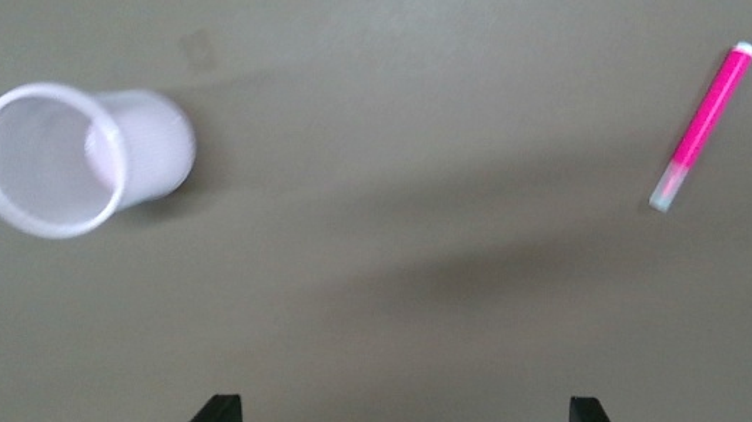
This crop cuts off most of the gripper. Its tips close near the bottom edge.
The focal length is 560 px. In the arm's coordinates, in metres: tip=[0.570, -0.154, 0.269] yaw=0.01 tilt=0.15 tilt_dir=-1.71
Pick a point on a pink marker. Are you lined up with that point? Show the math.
Pink marker: at (718, 94)
Going straight down, the gripper lands at: (437, 198)
Gap right in the picture ≈ 0.207 m
Gap up in the picture ≈ 0.077 m
Picture right, in the arm's axes = (cos(yaw), sin(yaw)) = (cos(0.01), sin(0.01)) = (1.000, 0.010)
Picture up, in the arm's axes = (-sin(yaw), cos(yaw)) = (-0.010, 1.000)
Move = gap right × picture right + gap up × picture up = 0.207 × (1.000, 0.010) + 0.077 × (-0.010, 1.000) = (0.206, 0.079) m
Goal = tip + move = (0.570, -0.154) + (0.206, 0.079) = (0.776, -0.075) m
Distance to move = √(0.206² + 0.079²) = 0.221 m
Lined up (within 0.02 m)? 0.221 ≥ 0.02, so no
